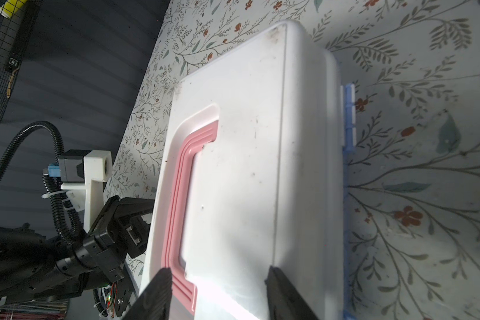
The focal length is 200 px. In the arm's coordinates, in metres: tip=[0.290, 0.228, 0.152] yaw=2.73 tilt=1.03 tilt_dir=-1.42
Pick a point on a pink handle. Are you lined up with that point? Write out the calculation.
Pink handle: pixel (185, 290)
Spot straight below the gripper: (243, 273)
Gap right in the image: about -0.055 m
Gap up in the image: about -0.015 m
Image right, in the arm's axes = (cos(yaw), sin(yaw)) = (cos(2.73), sin(2.73)) = (-0.916, 0.400)
Image up, in the arm's axes = (-sin(yaw), cos(yaw)) = (-0.400, -0.916)
Move = gap right * image right + gap up * image up = -0.055 * (-0.916, 0.400) + (-0.015) * (-0.400, -0.916) = (0.056, -0.008) m
Target = tip + move = (0.290, 0.228) + (0.056, -0.008) = (0.346, 0.220) m
Length of the move = sqrt(0.056^2 + (-0.008)^2) = 0.057 m
Lined up (within 0.02 m)? 0.057 >= 0.02, so no
